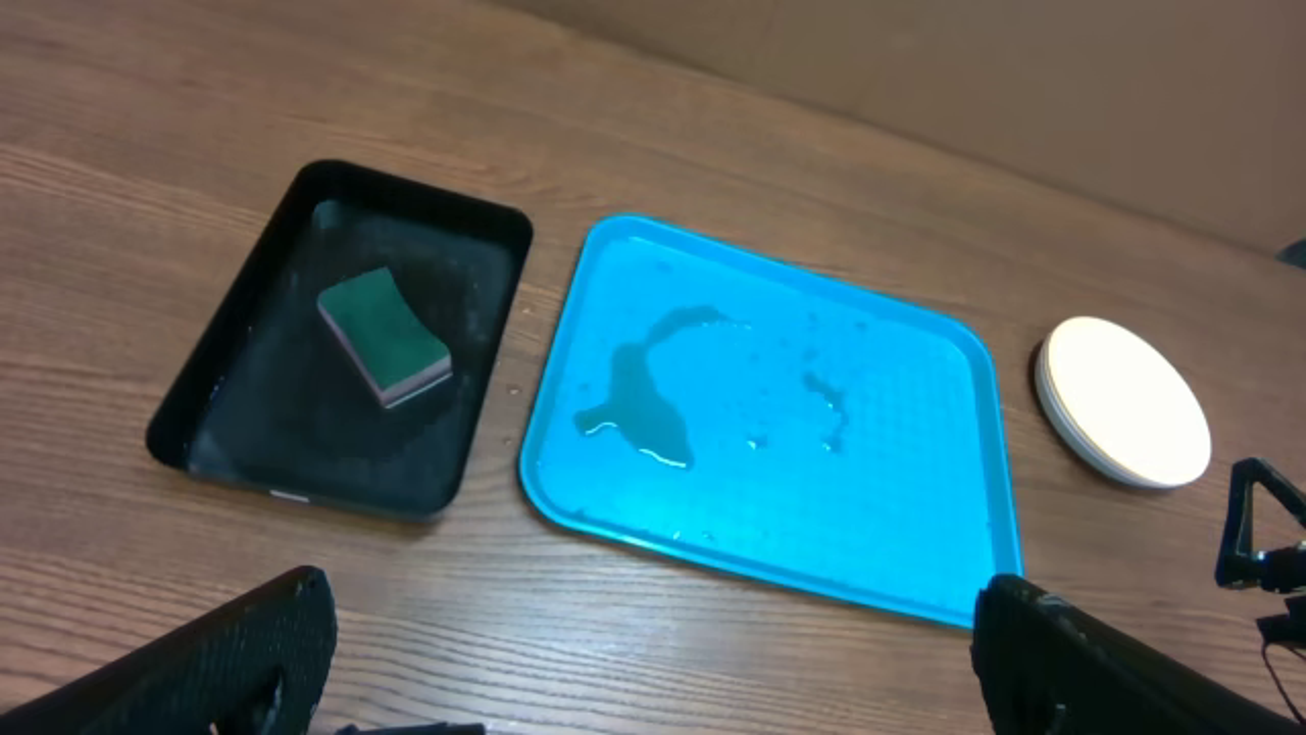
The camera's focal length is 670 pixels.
Question: The tray located at <274, 425> from the sponge located at <400, 356>, distance? Say it as you would aloud.
Answer: nine centimetres

Question: Before the grasp: does the sponge located at <400, 356> fit within a 4 centimetres grip aperture?
Answer: no

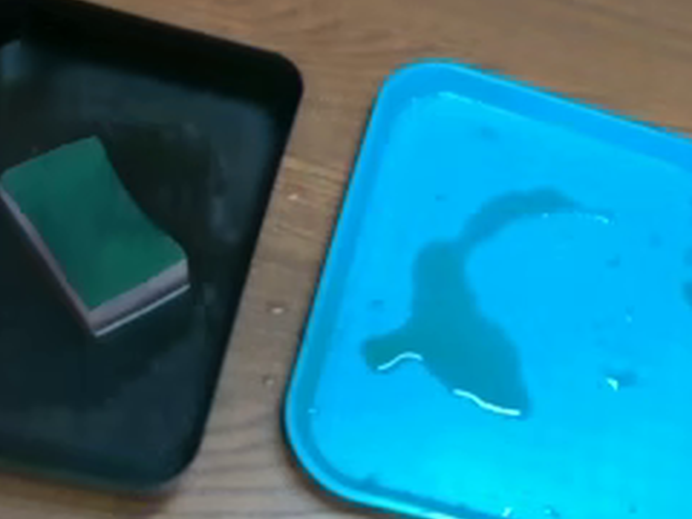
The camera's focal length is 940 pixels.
Question: The sponge located at <113, 258> from the light blue plate located at <632, 373>, distance? Say it as you would aloud.
Answer: twenty-nine centimetres

